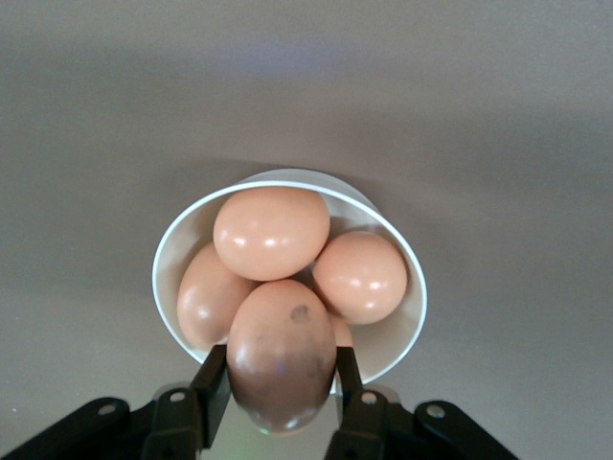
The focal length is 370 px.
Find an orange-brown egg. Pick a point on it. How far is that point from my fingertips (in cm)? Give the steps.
Where the fingertips would meet: pixel (284, 366), depth: about 16.4 cm
Orange-brown egg: pixel (360, 278), depth: about 15.0 cm
Ahead = object depth - fingertip depth = 15.0 - 16.4 = -1.4 cm
Right of the fingertips: about 3.2 cm
Down from the fingertips: about -4.1 cm
Distance = sqrt(ahead^2 + right^2 + down^2) = sqrt((-1.4)^2 + 3.2^2 + (-4.1)^2) = 5.4 cm
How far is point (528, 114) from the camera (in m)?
0.15
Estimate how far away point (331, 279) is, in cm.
15.3
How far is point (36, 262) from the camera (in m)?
0.22
